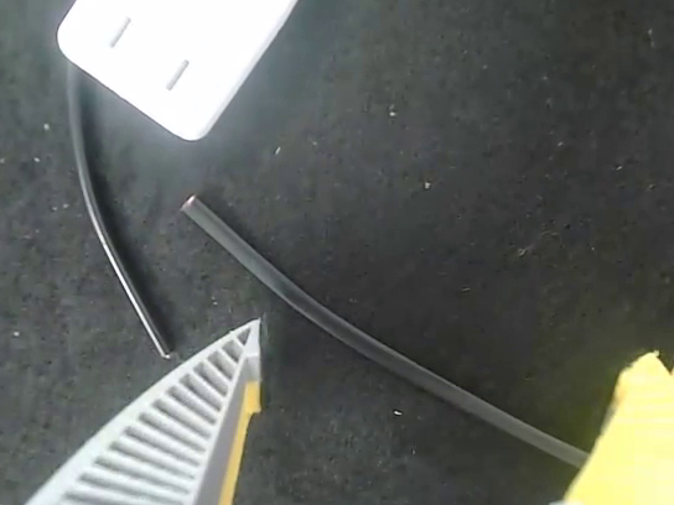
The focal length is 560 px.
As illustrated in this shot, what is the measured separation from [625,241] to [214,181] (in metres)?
0.100

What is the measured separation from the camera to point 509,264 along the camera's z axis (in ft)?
0.454

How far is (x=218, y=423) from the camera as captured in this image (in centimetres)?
9.4

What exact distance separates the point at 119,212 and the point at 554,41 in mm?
106

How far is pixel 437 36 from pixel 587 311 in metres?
0.076

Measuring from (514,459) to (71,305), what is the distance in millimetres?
116

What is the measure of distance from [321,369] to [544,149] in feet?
0.245

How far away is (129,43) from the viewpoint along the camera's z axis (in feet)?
0.333

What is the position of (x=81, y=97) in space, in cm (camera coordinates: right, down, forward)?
(-5.4, -3.3, 11.9)

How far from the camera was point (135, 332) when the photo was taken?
0.130 m

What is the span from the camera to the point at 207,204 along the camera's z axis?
0.418 feet

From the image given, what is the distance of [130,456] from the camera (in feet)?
0.281

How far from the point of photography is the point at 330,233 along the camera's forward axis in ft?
0.433

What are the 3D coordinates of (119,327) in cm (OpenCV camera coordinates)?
(-5.0, 1.7, 12.9)

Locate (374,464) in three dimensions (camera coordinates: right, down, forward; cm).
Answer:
(1.0, 5.4, 14.3)

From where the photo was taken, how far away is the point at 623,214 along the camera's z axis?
0.139 meters

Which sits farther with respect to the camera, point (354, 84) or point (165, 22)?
point (354, 84)

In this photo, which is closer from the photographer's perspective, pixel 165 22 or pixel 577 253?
pixel 165 22

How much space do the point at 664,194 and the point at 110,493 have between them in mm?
136

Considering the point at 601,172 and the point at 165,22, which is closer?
the point at 165,22

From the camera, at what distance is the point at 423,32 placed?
12.7 cm
